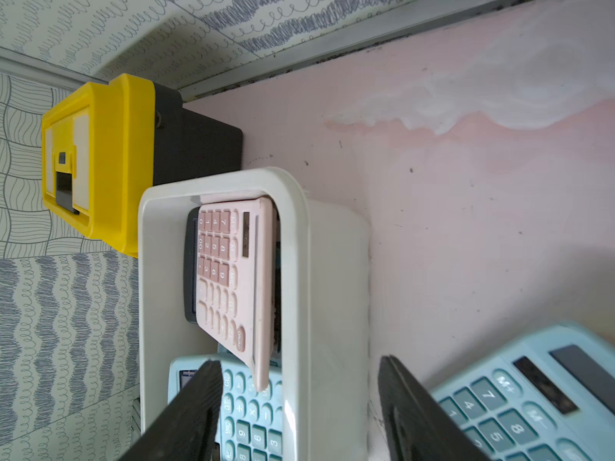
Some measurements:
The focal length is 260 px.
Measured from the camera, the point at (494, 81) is 8 in away.
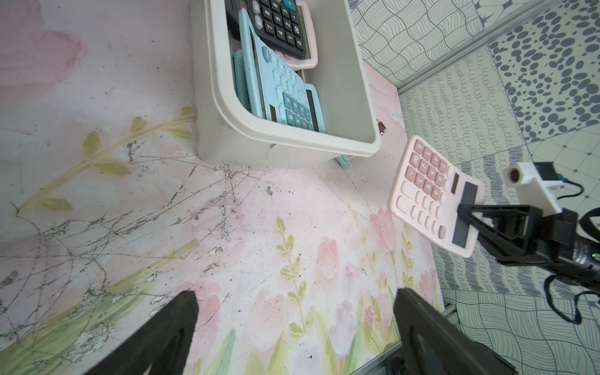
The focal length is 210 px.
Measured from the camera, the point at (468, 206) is 12 in away.
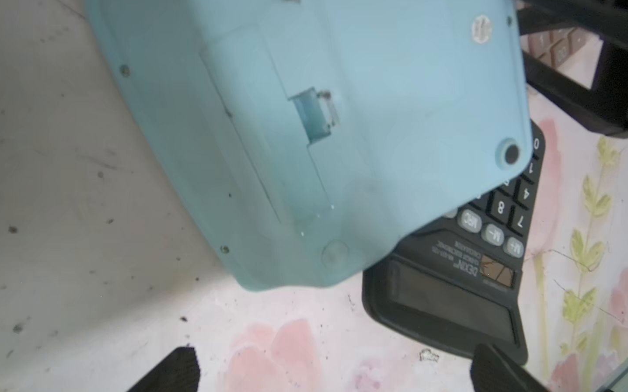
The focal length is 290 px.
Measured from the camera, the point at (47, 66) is 4 in away.
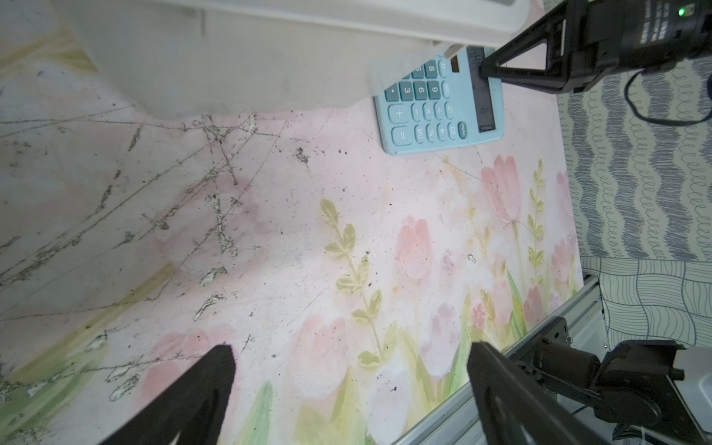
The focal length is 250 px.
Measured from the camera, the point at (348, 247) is 9 in away.
